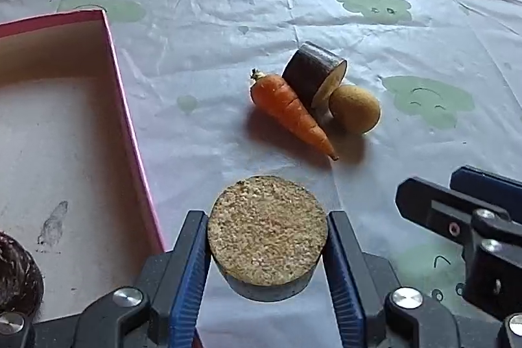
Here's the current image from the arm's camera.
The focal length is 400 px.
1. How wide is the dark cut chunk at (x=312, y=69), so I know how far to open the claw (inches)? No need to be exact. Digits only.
1
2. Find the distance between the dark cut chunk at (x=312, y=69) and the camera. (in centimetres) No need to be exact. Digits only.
21
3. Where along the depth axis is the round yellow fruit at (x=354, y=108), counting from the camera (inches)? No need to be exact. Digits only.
8
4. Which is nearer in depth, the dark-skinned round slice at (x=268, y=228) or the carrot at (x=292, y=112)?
dark-skinned round slice
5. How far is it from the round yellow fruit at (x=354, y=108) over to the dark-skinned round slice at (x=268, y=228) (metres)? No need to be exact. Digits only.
0.11
